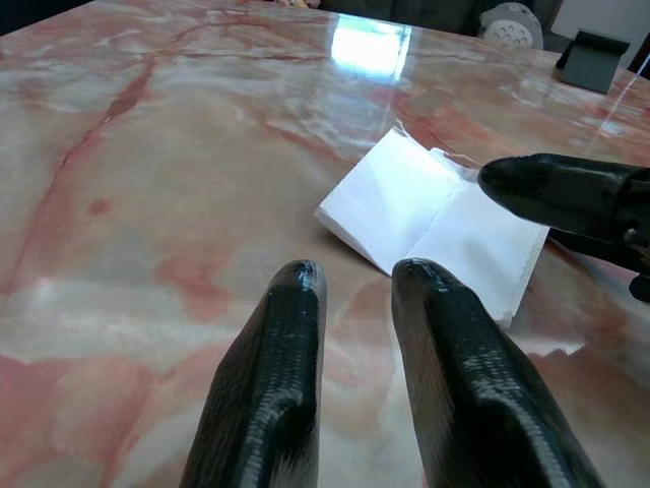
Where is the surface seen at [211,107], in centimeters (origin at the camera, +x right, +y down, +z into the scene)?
(-9.7, -11.3, 33.2)

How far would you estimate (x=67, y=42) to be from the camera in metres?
0.402

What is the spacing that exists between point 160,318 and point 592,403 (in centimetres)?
17.8

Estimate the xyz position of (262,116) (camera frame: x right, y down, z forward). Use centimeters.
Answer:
(-5.6, -10.5, 33.3)

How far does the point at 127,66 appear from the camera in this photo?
0.374 meters

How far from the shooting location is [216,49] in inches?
17.98

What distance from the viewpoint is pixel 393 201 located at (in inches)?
9.33

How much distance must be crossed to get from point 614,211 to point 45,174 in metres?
0.281

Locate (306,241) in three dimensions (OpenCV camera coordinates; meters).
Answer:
(-0.014, -0.003, 0.219)

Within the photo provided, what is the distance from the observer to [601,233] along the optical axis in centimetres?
16.9

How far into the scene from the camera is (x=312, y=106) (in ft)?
1.195

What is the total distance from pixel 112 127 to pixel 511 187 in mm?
258

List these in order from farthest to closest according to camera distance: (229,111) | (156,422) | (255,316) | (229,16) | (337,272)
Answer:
(229,16) > (229,111) > (337,272) > (156,422) > (255,316)

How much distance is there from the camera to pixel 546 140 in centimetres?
39.7

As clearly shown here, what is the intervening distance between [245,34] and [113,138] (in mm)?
328

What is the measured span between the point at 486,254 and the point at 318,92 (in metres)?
0.250

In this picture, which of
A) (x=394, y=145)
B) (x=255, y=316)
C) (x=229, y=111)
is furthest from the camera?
(x=229, y=111)

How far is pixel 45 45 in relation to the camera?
38.8 cm

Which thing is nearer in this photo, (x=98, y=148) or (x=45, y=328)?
(x=45, y=328)

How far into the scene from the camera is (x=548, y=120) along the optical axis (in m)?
0.447

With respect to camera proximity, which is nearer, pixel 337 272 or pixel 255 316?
pixel 255 316

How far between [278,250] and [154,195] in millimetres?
81

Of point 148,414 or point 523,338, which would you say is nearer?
point 148,414
